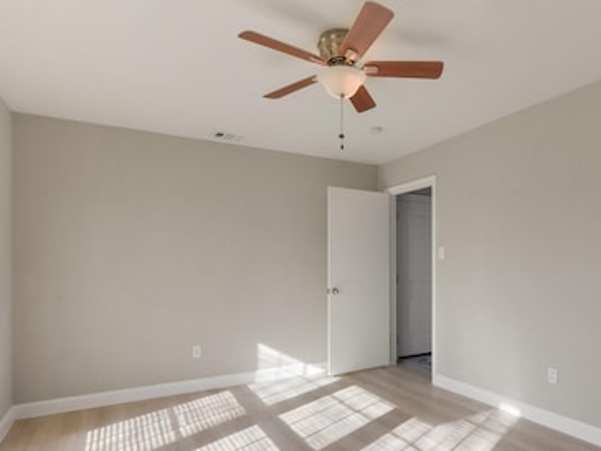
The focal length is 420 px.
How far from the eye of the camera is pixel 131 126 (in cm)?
406

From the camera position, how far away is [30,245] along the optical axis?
12.4 ft

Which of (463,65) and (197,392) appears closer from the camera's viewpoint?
(463,65)

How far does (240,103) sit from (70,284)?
2.06 m

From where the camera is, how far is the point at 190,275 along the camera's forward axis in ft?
13.7

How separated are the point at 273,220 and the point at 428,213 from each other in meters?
2.23

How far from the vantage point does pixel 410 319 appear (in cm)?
518

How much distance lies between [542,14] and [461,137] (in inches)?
73.0

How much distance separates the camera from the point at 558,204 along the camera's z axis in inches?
110

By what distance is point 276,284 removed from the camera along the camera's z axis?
445 cm

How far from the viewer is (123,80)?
308 centimetres

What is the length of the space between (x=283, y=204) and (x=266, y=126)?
96 centimetres

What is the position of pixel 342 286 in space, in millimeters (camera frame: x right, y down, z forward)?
(482, 663, 4458)

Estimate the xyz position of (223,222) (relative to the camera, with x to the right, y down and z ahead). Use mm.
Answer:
(-689, -11, 4312)

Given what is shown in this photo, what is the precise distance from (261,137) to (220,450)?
2675mm

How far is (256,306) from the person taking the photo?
4.35 metres

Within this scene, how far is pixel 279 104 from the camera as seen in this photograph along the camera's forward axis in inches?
130

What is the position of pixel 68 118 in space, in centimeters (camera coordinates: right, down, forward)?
(-181, -84, 392)

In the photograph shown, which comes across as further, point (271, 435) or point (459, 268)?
point (459, 268)

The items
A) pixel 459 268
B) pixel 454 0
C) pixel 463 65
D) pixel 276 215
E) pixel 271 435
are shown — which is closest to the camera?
pixel 454 0

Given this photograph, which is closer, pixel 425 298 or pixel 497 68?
pixel 497 68

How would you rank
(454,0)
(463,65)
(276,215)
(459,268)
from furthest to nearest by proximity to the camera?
(276,215) > (459,268) > (463,65) > (454,0)

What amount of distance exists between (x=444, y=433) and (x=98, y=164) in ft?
11.6
